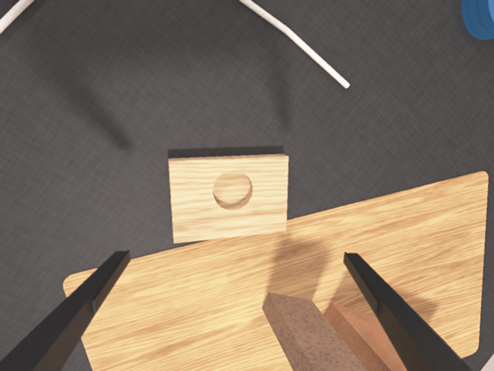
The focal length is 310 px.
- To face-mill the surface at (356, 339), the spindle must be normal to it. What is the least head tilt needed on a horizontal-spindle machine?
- ~0°
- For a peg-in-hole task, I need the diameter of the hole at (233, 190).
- ~3.2 cm
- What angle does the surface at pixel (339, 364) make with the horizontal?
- ~90°
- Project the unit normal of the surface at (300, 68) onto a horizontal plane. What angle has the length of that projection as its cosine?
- ~90°
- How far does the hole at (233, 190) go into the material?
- ~0.8 cm
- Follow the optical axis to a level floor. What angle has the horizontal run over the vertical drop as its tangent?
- ~20°
